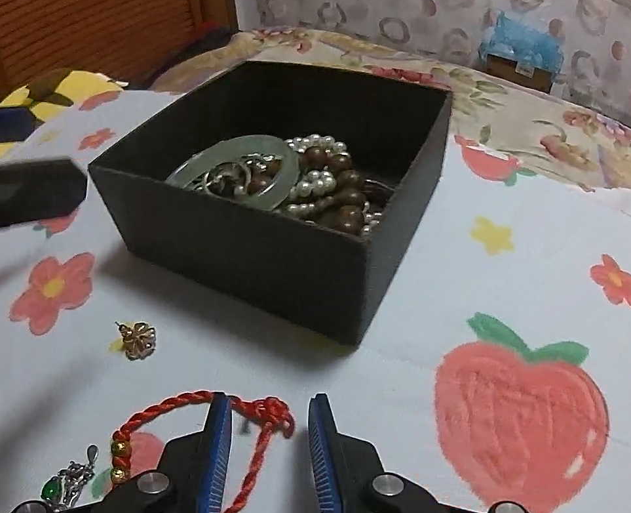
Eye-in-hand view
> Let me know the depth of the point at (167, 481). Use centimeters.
6.7 cm.
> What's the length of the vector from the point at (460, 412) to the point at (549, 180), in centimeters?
17.9 cm.
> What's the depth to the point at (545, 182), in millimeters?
231 mm.
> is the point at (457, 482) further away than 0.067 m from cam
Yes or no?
Yes.
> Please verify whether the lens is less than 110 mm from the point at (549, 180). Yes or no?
No.
